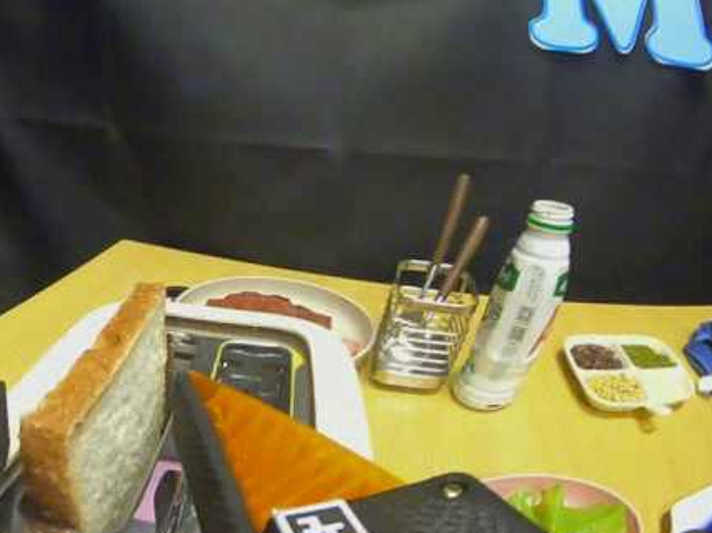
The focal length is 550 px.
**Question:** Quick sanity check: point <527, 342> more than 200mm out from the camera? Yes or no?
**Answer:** yes

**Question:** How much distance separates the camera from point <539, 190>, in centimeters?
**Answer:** about 77.0cm

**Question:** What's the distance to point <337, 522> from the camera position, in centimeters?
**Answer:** about 8.4cm

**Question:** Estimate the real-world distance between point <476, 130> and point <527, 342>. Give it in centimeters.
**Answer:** about 39.6cm

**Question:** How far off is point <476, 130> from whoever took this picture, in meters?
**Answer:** about 0.734m

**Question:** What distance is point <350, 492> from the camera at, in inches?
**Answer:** about 4.1in

